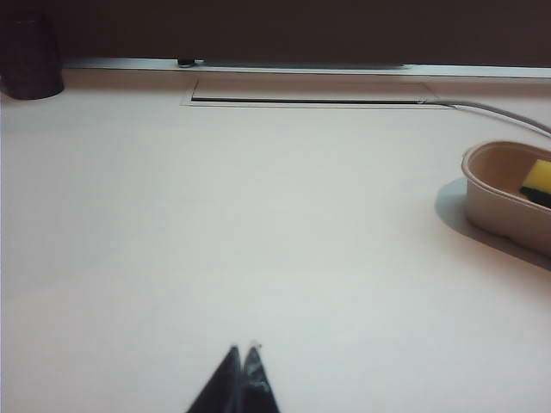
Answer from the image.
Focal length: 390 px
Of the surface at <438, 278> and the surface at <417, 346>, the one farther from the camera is the surface at <438, 278>.
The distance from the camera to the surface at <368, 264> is 30.5 centimeters.
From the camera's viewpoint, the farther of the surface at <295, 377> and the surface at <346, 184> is the surface at <346, 184>.
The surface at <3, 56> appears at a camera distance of 52.4 centimeters.
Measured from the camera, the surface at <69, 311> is 26.1 centimeters away.
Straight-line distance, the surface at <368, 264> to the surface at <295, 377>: 11.2 centimeters.
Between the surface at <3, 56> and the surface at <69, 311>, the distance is 44.5 centimeters.
